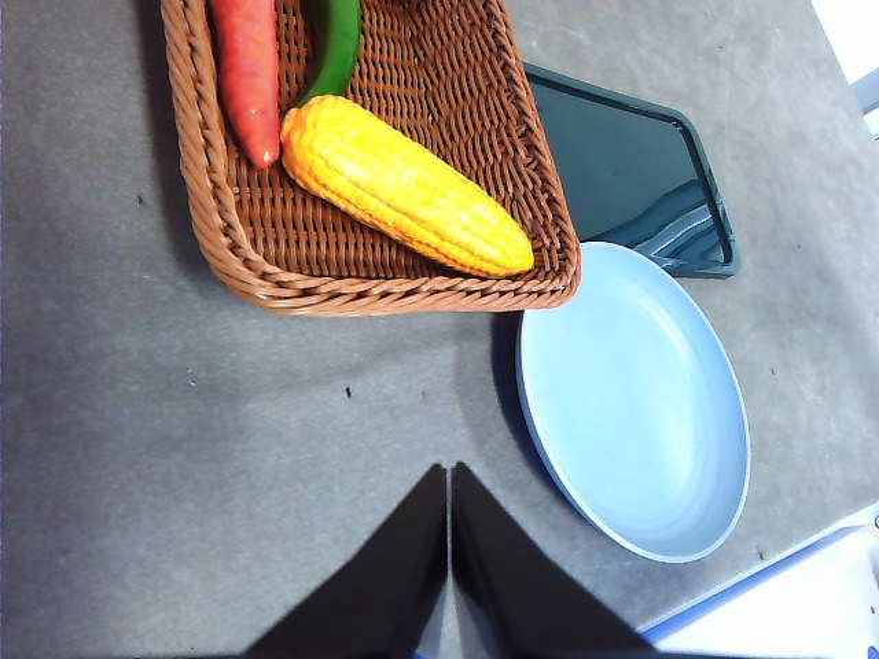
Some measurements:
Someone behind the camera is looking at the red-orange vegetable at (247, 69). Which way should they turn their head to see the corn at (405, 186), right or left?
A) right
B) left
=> A)
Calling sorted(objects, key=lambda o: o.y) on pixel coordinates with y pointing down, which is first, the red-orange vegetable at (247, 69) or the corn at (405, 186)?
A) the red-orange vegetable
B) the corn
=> A)
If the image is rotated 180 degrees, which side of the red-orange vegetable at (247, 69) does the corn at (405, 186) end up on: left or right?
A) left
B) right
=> A)
